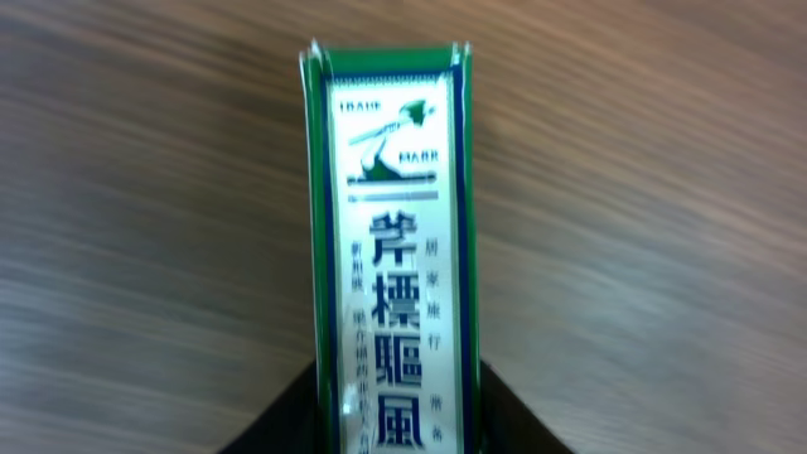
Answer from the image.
I need the distance from the fingertips to the teal packet. Measure in inches. Just the number.
2.5

